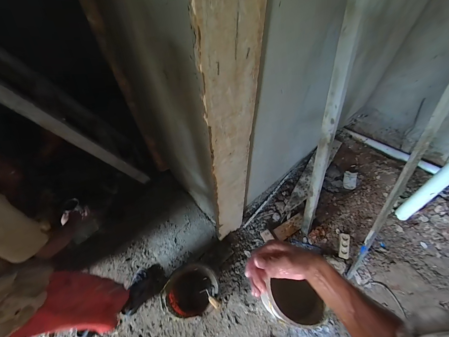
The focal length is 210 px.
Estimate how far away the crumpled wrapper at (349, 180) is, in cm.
163.9
